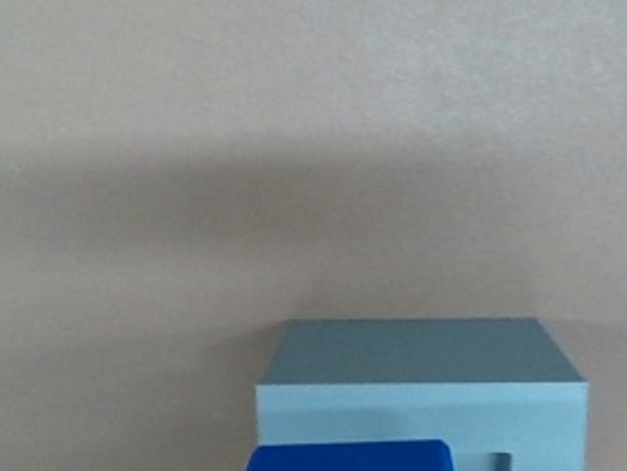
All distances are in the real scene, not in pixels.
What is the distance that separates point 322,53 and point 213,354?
111mm

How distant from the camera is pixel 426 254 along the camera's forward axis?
11.98 inches

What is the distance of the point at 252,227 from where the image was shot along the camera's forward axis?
12.14 inches

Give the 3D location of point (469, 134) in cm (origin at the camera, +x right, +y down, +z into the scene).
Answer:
(5.3, -3.4, 29.8)

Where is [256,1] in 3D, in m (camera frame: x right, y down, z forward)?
(-0.017, -0.075, 0.299)

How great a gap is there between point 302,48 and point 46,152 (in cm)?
9.4

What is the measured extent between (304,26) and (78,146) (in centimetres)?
8.6

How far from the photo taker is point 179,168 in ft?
1.011

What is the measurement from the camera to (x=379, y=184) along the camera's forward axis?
303 mm

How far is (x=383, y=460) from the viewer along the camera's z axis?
0.184m

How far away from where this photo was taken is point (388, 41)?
0.297 meters

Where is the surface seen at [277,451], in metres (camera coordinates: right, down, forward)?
(-0.008, 0.048, 0.192)

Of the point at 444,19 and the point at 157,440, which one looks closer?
the point at 444,19

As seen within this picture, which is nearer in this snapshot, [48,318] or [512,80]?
[512,80]

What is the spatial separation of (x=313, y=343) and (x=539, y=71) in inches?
4.64

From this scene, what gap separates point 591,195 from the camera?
0.297 m

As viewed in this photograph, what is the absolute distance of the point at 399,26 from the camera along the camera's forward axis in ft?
0.972

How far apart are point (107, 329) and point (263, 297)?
2.24 inches

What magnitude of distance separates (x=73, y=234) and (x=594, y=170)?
181 millimetres

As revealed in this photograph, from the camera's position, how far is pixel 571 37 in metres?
0.292
